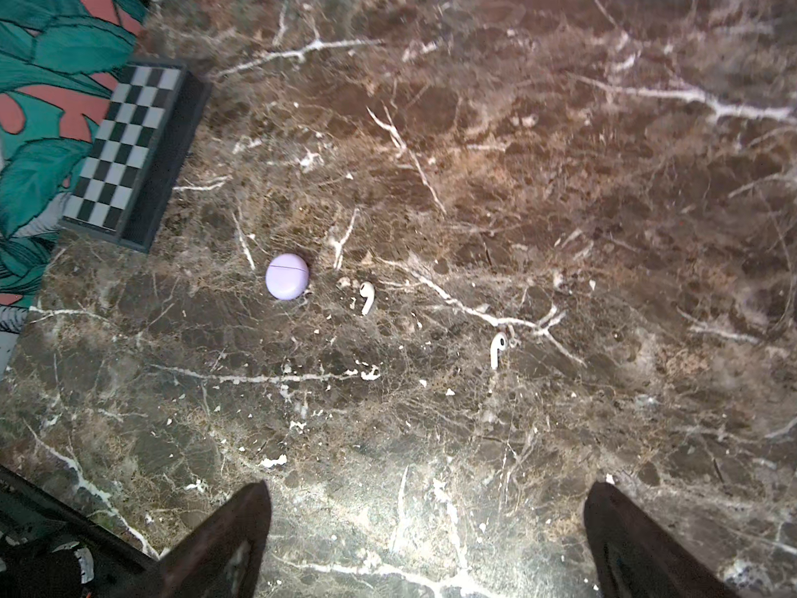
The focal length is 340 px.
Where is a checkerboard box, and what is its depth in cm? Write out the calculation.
Location: (118, 200)
Edges: (103, 238), (171, 61)
Span in the image = √((171 - 103)² + (238 - 61)²) = 190 px
Actual span ≈ 24.5 cm
Distance = focal length · actual span / span in the image = 340 · 24.5 / 190 = 43.8 cm
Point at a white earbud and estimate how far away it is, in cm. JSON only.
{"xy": [500, 341], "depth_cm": 31.8}
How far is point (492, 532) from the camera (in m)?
0.29
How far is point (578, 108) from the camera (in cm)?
34.7
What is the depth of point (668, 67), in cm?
33.2
